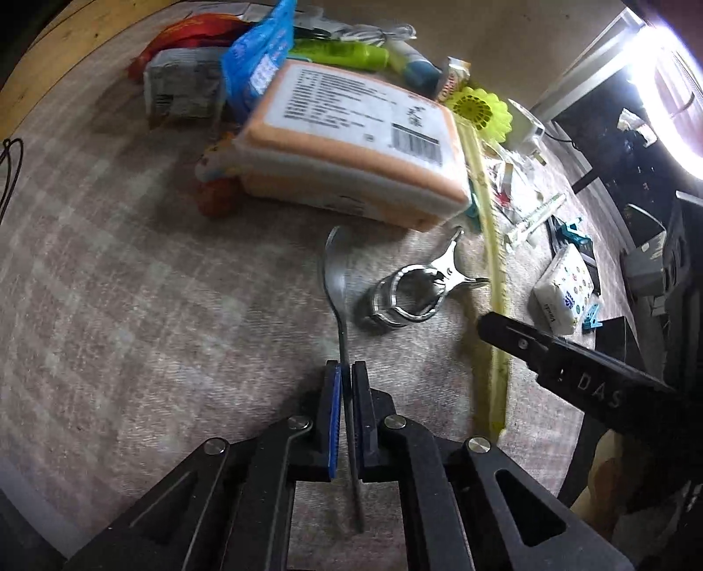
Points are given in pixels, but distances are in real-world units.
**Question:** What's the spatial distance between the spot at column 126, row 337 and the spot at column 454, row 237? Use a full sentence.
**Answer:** From the spot at column 126, row 337 to the spot at column 454, row 237 it is 19.0 cm.

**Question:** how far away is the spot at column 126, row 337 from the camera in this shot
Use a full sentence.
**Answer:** The range from the camera to the spot at column 126, row 337 is 9.7 cm.

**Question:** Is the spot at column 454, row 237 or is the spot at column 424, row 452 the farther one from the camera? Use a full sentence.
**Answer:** Of the spot at column 454, row 237 and the spot at column 424, row 452, the one sitting further away is the spot at column 454, row 237.

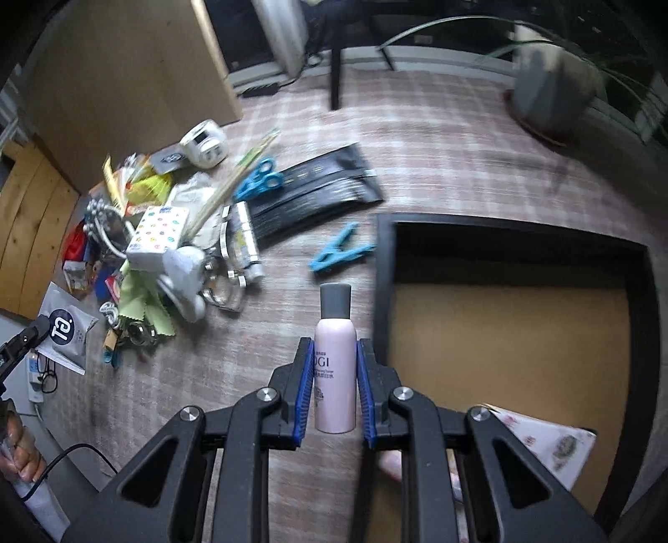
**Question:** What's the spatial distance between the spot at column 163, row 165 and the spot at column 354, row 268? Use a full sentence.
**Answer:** From the spot at column 163, row 165 to the spot at column 354, row 268 it is 29.8 cm.

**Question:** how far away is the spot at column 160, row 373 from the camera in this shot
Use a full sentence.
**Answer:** The range from the camera to the spot at column 160, row 373 is 21.0 cm.

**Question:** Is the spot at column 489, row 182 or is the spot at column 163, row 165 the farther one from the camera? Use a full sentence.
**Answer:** Of the spot at column 489, row 182 and the spot at column 163, row 165, the one sitting further away is the spot at column 163, row 165.

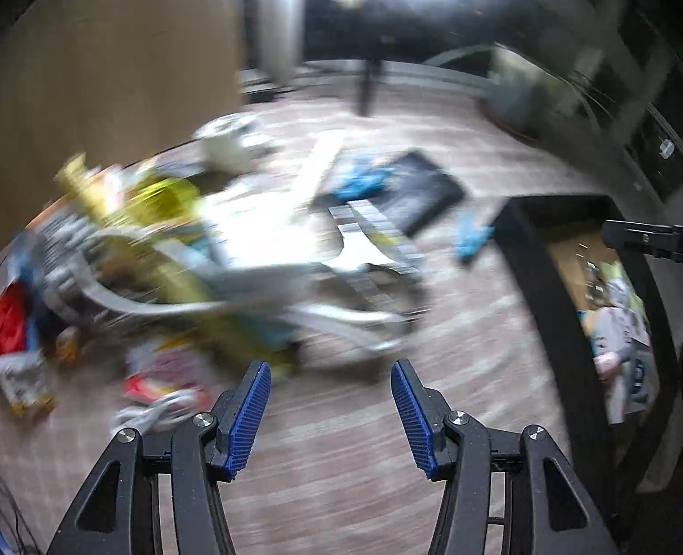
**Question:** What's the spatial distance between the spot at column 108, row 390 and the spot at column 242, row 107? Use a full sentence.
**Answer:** From the spot at column 108, row 390 to the spot at column 242, row 107 it is 32.2 cm.

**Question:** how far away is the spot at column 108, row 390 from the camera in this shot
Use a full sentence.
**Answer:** The range from the camera to the spot at column 108, row 390 is 14.8 cm.

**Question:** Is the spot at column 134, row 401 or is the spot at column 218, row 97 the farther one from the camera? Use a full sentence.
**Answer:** Of the spot at column 134, row 401 and the spot at column 218, row 97, the one sitting further away is the spot at column 218, row 97.

